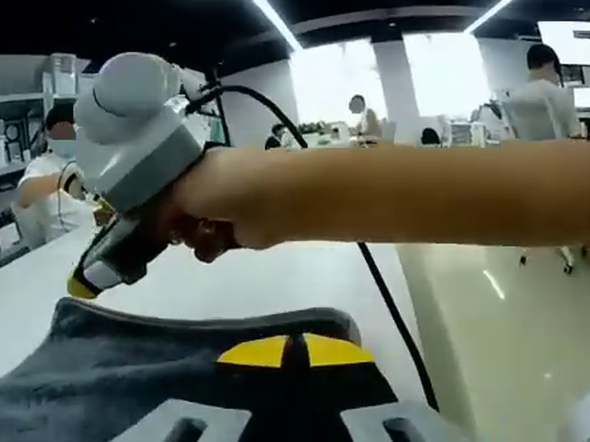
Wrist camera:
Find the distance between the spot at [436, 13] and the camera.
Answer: Approximately 3.58 meters.
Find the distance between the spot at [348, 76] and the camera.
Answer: Approximately 4.81 meters.
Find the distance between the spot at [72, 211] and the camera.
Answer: Approximately 0.92 meters.
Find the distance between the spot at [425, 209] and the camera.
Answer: Approximately 0.12 meters.
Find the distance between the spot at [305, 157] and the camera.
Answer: Approximately 0.13 meters.
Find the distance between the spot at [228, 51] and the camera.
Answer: Approximately 4.29 meters.
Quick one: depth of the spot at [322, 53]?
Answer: Roughly 4.77 meters from the viewpoint.
